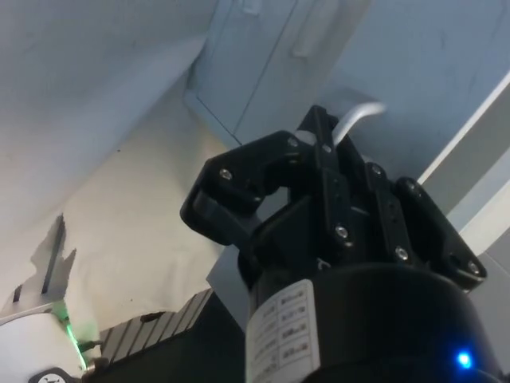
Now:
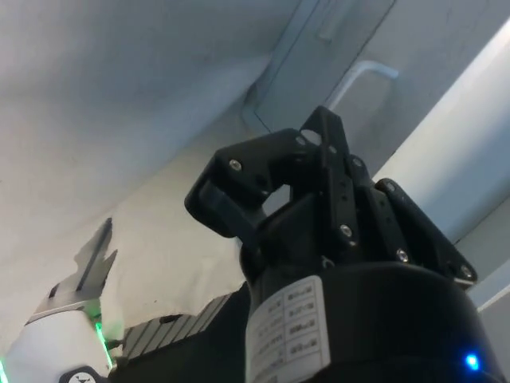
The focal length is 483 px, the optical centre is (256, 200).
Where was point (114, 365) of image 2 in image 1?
[91, 367]
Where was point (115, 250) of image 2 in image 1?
[74, 249]
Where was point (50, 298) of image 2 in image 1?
[15, 302]
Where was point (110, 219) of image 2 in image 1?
[61, 217]
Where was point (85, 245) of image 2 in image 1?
[40, 245]
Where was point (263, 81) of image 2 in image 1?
[201, 64]
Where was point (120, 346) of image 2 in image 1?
[97, 347]
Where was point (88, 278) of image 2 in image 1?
[52, 279]
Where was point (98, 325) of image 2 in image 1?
[69, 326]
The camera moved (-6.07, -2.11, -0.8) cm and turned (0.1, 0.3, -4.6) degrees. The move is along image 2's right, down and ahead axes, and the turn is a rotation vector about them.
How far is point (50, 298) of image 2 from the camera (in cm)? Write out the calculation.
In image 1: (15, 302)
Lens distortion: small
Without the rotation = (15, 302) rotated by (-0.1, -0.3, 4.6) degrees = (4, 283)
Shift in x = 4 − 50 = -46 px
Pixels from centre = 4 − 256 = -252 px
Depth = (focal length × move right − pixels from centre × move ahead) ÷ shift = (483 × (-6.07) − (-252) × (-0.8)) ÷ (-46) = (-2931.81 − 201.6) ÷ (-46) = -3133.41 ÷ (-46) = 68.1 cm
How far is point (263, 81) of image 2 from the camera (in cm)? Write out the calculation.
In image 1: (201, 64)
Lens distortion: small
Without the rotation = (201, 64) rotated by (-0.1, -0.3, 4.6) degrees = (210, 61)
Shift in x = 210 − 263 = -53 px
Pixels from centre = 210 − 256 = -46 px
Depth = (focal length × move right − pixels from centre × move ahead) ÷ shift = (483 × (-6.07) − (-46) × (-0.8)) ÷ (-53) = (-2931.81 − 36.8) ÷ (-53) = -2968.61 ÷ (-53) = 56.0 cm
